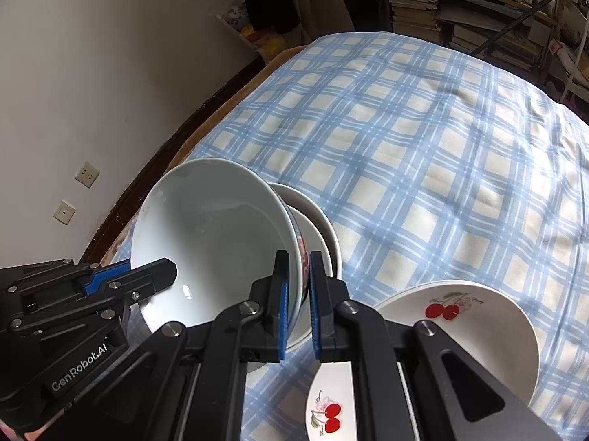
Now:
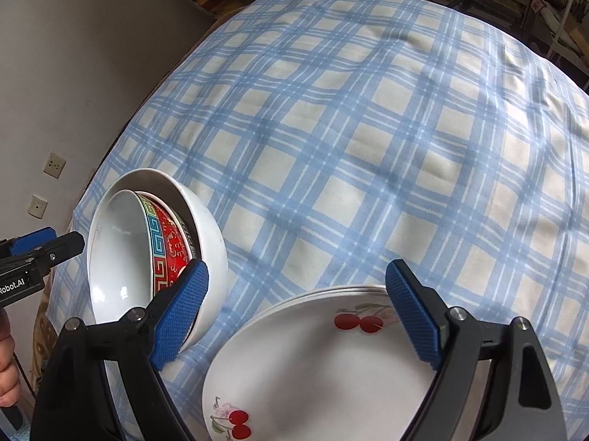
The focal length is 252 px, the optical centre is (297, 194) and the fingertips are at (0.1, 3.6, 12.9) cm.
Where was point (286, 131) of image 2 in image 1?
[377, 166]
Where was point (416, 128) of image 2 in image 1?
[471, 168]
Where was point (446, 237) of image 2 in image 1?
[496, 248]
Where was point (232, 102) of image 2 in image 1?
[322, 137]
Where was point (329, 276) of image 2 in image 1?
[414, 279]
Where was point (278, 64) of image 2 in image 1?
[357, 108]
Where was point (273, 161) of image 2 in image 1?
[368, 189]
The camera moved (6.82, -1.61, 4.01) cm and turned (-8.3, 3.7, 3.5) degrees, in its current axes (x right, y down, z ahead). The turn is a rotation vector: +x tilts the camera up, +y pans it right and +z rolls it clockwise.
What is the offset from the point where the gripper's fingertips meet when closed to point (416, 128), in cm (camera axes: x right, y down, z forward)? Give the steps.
Same point in image 1: (471, 168)
Lens distortion: too large to triangulate
Depth ~ 17.5 cm
Right of the camera ~ 9.3 cm
Down from the camera ~ -5.1 cm
From the fingertips = (right, down, depth) - fingertips = (9.3, -5.1, 17.5) - (0.1, 3.6, 12.9) = (9.2, -8.7, 4.6) cm
If I closed now, would that point be between the fingertips? no
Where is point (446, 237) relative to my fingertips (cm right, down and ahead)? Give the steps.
Same point in image 1: (496, 248)
Lens distortion: too large to triangulate
Depth ~ 14.4 cm
Right of the camera ~ 9.9 cm
Down from the camera ~ 2.9 cm
From the fingertips = (right, down, depth) - fingertips = (9.9, 2.9, 14.4) - (0.1, 3.6, 12.9) = (9.8, -0.7, 1.5) cm
If I closed now, would that point be between the fingertips? no
